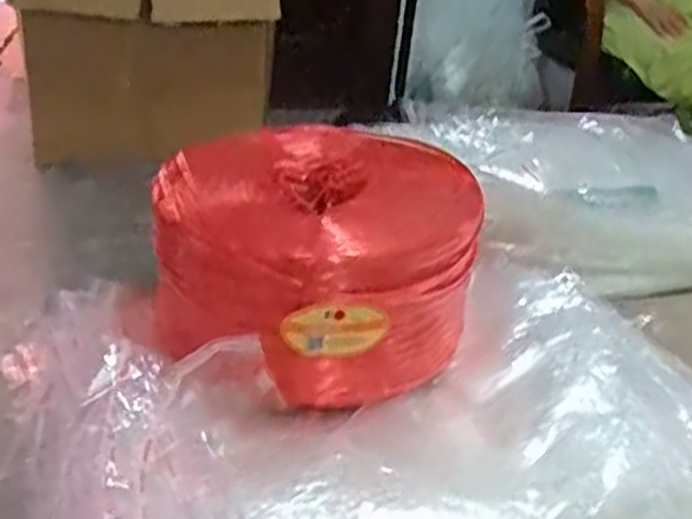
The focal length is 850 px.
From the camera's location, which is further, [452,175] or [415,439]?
[452,175]

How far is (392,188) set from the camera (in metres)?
0.643

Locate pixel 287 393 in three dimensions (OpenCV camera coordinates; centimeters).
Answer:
(-4.3, 9.8, 61.8)

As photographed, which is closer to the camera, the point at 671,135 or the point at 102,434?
the point at 102,434

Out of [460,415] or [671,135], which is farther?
[671,135]

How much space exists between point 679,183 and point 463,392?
46.9 centimetres

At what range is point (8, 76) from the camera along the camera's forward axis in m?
2.459

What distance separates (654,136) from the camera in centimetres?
110.4

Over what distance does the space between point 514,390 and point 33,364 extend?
358 millimetres

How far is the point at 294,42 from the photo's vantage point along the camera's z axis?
2.537m

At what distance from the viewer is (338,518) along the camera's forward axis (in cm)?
49.2

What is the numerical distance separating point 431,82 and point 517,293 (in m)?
2.162

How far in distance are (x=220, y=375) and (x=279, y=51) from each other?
6.616 ft

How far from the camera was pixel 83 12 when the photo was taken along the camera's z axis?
1.935m

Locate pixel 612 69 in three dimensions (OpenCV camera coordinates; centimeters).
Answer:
(82.5, -59.1, 266.5)

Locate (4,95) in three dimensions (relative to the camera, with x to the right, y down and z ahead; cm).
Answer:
(-105.2, -50.5, 256.3)

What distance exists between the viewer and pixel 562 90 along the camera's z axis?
2.772 metres

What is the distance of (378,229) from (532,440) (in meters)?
0.178

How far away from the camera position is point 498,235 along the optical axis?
0.787m

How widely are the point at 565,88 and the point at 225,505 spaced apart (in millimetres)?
2491

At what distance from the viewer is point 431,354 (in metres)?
0.645

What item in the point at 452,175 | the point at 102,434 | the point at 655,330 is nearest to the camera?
the point at 102,434

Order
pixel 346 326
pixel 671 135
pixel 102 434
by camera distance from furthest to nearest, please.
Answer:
pixel 671 135, pixel 346 326, pixel 102 434
